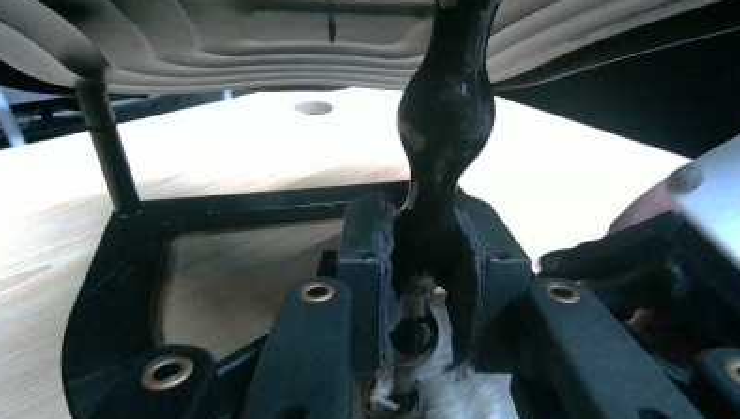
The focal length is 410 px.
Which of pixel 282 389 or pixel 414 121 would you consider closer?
pixel 282 389

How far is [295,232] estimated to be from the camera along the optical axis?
0.306m

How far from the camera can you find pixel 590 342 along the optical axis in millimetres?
60

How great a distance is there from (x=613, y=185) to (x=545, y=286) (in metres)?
0.394

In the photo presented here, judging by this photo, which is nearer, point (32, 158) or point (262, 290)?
point (262, 290)

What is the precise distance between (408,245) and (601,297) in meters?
0.104

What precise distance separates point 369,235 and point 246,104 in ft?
1.547

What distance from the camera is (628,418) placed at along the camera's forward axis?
0.047m

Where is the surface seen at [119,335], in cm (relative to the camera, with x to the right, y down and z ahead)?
(-12.6, 6.4, 20.6)

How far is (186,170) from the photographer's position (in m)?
0.369

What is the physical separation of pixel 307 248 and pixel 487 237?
0.218 m

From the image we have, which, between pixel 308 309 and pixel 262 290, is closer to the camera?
pixel 308 309

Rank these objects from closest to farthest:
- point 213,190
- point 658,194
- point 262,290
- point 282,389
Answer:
point 282,389
point 658,194
point 262,290
point 213,190

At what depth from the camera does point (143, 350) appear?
0.656 ft

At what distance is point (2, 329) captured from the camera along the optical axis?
21.9 cm

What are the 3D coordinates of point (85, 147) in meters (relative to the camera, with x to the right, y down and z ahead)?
(-0.270, -0.059, 0.391)

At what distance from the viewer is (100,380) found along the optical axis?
0.185m

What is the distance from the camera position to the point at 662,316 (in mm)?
147

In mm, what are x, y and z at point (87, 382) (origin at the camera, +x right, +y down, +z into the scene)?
(-128, 79, 185)

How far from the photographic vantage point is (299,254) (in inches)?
11.24

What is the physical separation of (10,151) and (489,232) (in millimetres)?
460

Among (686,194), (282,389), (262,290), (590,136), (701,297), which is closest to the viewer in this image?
(282,389)

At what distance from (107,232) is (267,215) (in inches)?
4.11
